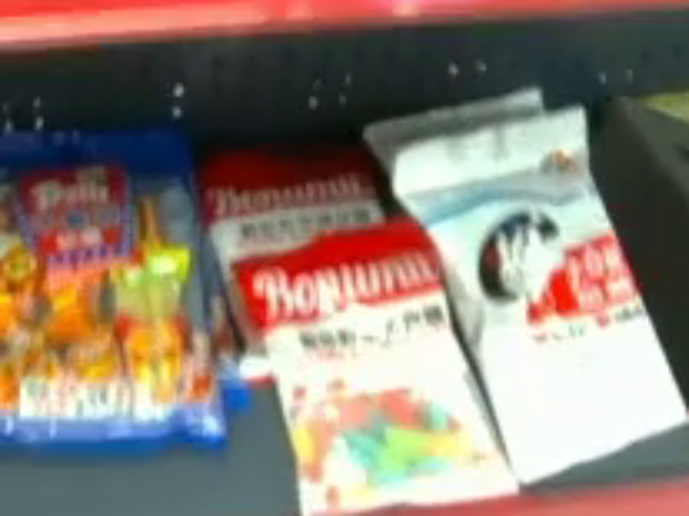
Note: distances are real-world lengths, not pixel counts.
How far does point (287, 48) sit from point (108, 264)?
19.9 centimetres

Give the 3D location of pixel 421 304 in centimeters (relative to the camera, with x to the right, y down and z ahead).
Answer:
(4.2, 2.7, 67.3)

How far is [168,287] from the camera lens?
669mm

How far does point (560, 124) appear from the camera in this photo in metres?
0.773

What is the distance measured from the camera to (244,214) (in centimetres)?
73.7

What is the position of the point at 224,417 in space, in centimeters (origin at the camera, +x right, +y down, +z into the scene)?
(-7.2, 9.4, 64.9)

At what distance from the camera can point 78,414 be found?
602mm

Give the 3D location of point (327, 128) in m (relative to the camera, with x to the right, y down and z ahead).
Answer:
(-0.014, -0.095, 0.818)

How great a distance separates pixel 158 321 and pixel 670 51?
439 millimetres

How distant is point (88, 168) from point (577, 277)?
0.315 metres

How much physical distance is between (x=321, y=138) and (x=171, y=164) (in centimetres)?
13.4

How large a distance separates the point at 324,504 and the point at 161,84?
0.299 metres

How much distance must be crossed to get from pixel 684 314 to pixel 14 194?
61.6 cm

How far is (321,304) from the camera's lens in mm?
667

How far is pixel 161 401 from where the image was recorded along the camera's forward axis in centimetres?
61.7

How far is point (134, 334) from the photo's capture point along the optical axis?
641 mm

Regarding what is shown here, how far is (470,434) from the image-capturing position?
26.18 inches

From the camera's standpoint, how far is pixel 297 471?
63.7 cm
